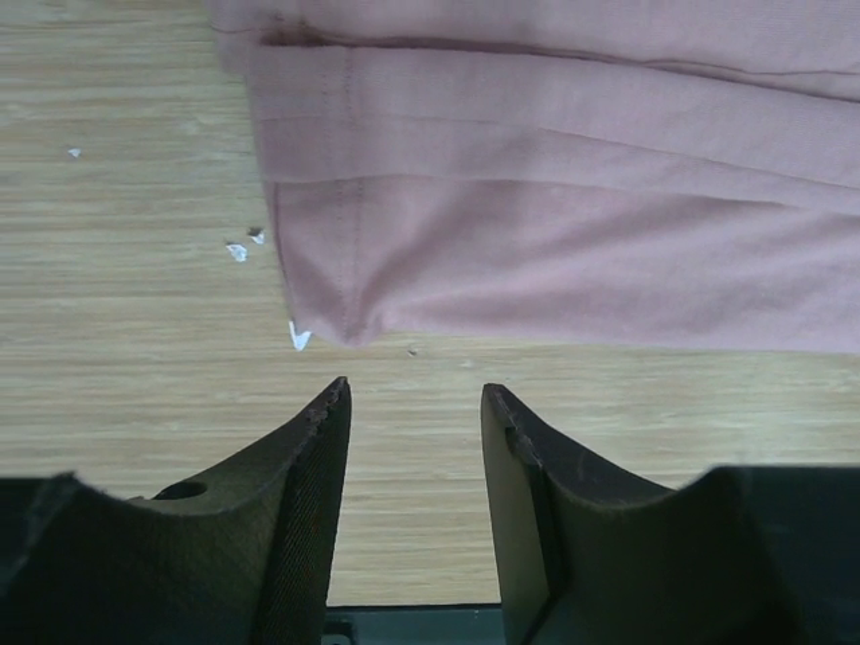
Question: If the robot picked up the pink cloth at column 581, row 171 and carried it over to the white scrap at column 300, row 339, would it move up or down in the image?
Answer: Down

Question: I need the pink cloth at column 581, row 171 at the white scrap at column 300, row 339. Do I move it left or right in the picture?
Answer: Left

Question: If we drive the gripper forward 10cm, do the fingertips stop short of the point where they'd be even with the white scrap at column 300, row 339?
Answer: No

